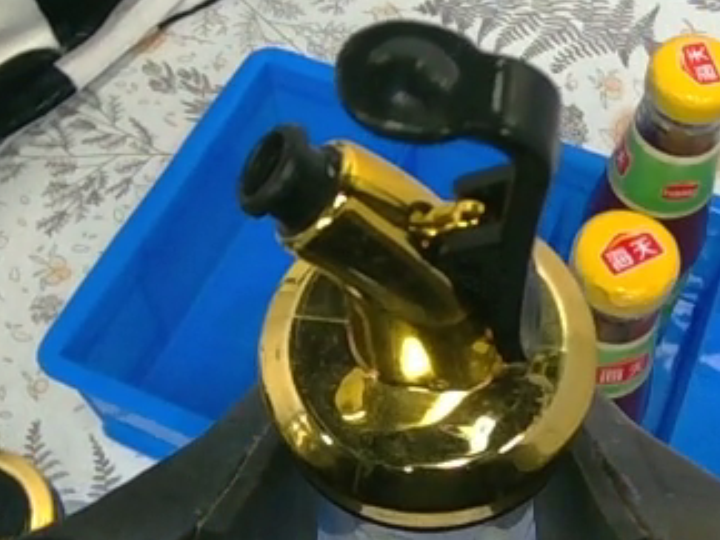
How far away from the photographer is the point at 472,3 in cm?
61.7

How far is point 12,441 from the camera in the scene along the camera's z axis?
1.581ft

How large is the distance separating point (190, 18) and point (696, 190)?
38.0 centimetres

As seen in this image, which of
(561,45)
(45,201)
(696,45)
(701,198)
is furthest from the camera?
(561,45)

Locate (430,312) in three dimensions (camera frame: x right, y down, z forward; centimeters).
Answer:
(0.7, 0.4, 9.5)

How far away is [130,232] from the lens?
0.440 m

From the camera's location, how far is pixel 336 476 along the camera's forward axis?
0.342 ft

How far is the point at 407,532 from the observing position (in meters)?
0.108

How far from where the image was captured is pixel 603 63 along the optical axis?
585 millimetres

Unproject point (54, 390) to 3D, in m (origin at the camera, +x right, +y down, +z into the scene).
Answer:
(-0.152, 0.060, 0.495)

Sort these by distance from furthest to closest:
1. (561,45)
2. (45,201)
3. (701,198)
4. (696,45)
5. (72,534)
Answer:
(561,45) > (45,201) > (701,198) > (696,45) > (72,534)

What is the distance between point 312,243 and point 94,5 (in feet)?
1.723

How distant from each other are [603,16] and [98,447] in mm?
398

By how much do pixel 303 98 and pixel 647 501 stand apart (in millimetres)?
431

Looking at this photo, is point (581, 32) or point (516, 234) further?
point (581, 32)

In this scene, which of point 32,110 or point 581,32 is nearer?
point 32,110

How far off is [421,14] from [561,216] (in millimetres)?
206

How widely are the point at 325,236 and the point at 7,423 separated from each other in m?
0.444

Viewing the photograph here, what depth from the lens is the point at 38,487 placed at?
7.75 inches

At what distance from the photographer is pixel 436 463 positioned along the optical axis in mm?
100

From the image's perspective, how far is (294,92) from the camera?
497 mm

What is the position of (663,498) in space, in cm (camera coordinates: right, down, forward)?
(2.8, 2.1, 8.6)
